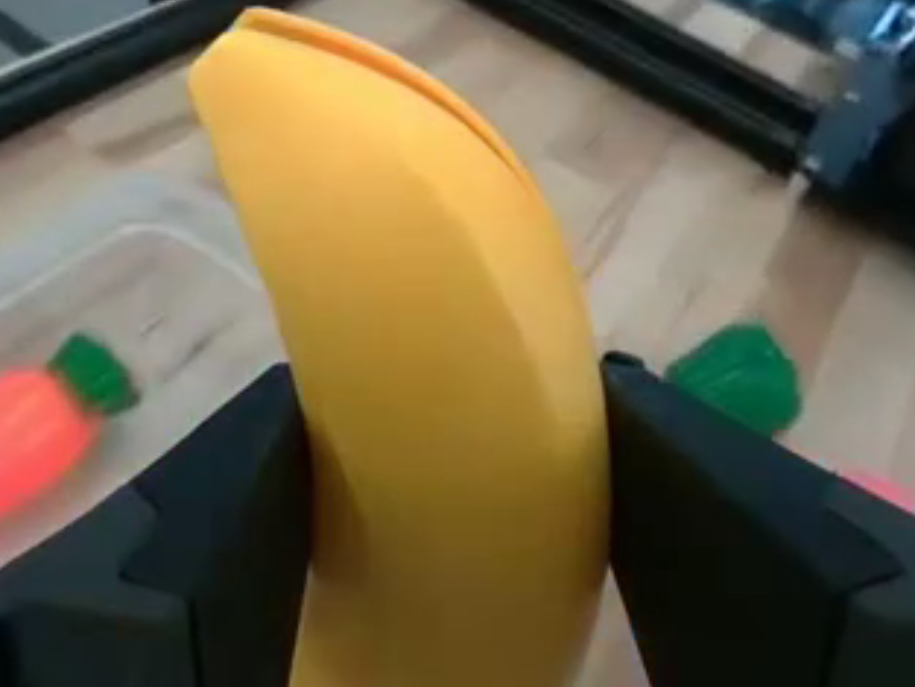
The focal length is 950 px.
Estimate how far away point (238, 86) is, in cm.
7.8
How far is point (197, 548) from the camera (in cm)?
6.4
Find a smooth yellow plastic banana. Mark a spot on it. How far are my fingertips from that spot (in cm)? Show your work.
Where the fingertips would meet: at (447, 405), depth ≈ 11.0 cm
Smooth yellow plastic banana: at (404, 244), depth ≈ 7.6 cm
Forward = object depth - fingertip depth = 7.6 - 11.0 = -3.4 cm
Right of the fingertips ≈ -0.7 cm
Down from the fingertips ≈ -1.9 cm
Straight-line distance = √(forward² + right² + down²) = √((-3.4)² + (-0.7)² + (-1.9)²) = 4.0 cm
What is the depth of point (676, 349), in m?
0.44
